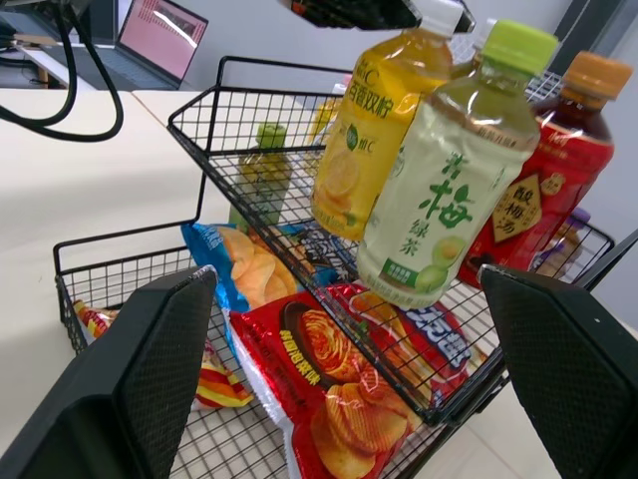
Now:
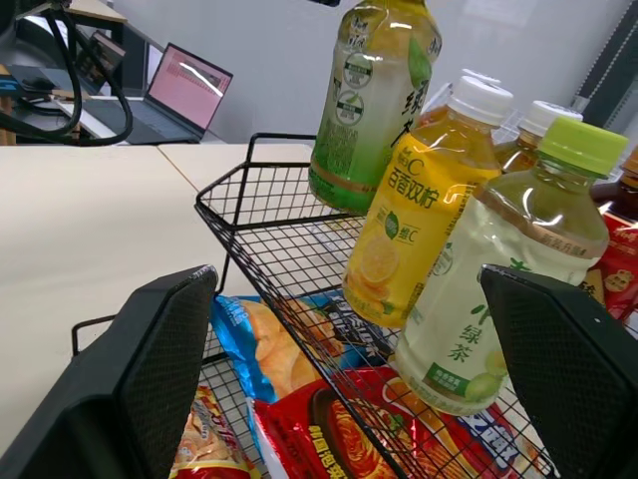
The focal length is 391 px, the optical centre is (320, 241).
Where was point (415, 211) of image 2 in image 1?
[372, 121]
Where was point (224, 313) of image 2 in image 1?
[201, 239]
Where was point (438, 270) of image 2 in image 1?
[392, 174]
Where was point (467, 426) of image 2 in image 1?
[425, 333]
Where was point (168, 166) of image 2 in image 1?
[143, 111]
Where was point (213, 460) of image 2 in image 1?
hidden
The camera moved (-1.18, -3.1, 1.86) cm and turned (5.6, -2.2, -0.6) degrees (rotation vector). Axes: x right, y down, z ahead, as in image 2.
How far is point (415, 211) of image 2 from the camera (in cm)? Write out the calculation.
Same point in image 1: (372, 121)
Lens distortion: small
Corrected for the turn = (372, 121) rotated by (-5.6, 2.2, 0.6) degrees = (387, 162)
Parallax in y = 162 - 211 = -49 px
Pixels from centre = 162 - 241 = -79 px
Depth = (focal length * move down - pixels from centre * move ahead) / parallax = (391 * (-3.1) - (-79) * 1.86) / (-49) = (-1212.1 - (-146.94)) / (-49) = -1065.16 / (-49) = 21.7 cm
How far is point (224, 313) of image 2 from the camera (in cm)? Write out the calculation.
Same point in image 1: (201, 239)
Lens distortion: small
Corrected for the turn = (201, 239) rotated by (-5.6, 2.2, 0.6) degrees = (217, 276)
Parallax in y = 276 - 313 = -37 px
Pixels from centre = 276 - 241 = 35 px
Depth = (focal length * move down - pixels from centre * move ahead) / parallax = (391 * (-3.1) - 35 * 1.86) / (-37) = (-1212.1 - 65.1) / (-37) = -1277.2 / (-37) = 34.5 cm
